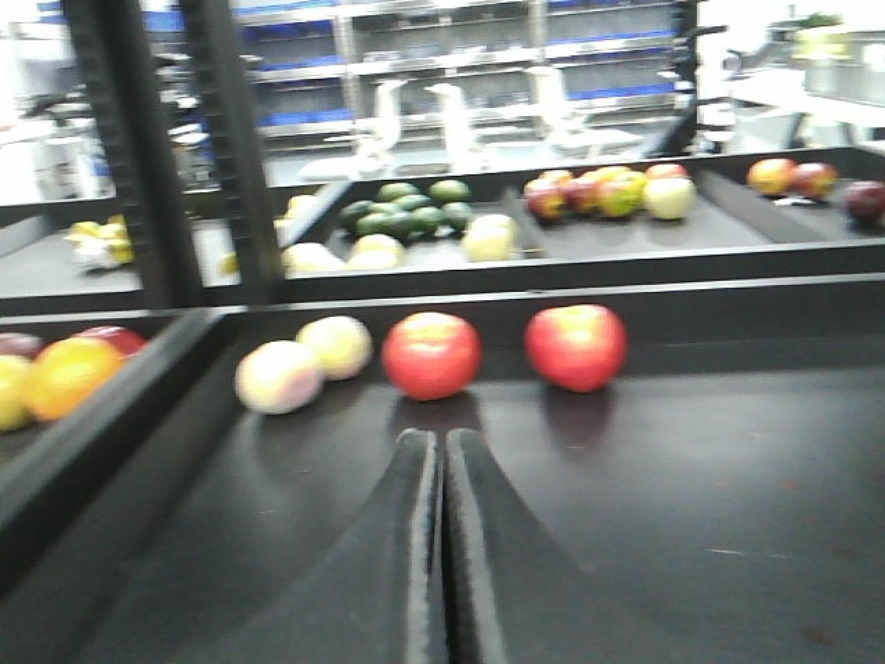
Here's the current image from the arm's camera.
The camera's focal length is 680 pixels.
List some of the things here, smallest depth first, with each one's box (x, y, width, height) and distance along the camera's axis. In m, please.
- red apple: [524, 304, 104, 89], 0.690 m
- red apple: [382, 311, 99, 90], 0.698 m
- orange fruit: [24, 338, 102, 83], 0.722 m
- yellow fruit: [296, 315, 76, 65], 0.781 m
- red apple: [73, 325, 74, 33], 0.830 m
- red apple: [844, 180, 41, 47], 1.142 m
- red apple: [643, 177, 53, 43], 1.294 m
- red apple: [790, 162, 49, 39], 1.311 m
- green avocado: [411, 206, 34, 31], 1.326 m
- green avocado: [441, 202, 32, 30], 1.331 m
- red apple: [524, 178, 43, 42], 1.349 m
- green avocado: [339, 201, 33, 33], 1.358 m
- red apple: [560, 174, 39, 40], 1.377 m
- red apple: [747, 158, 49, 38], 1.379 m
- green avocado: [393, 194, 40, 18], 1.440 m
- red apple: [644, 163, 46, 17], 1.450 m
- red apple: [538, 169, 36, 16], 1.473 m
- green avocado: [429, 180, 43, 23], 1.517 m
- green avocado: [376, 181, 44, 21], 1.533 m

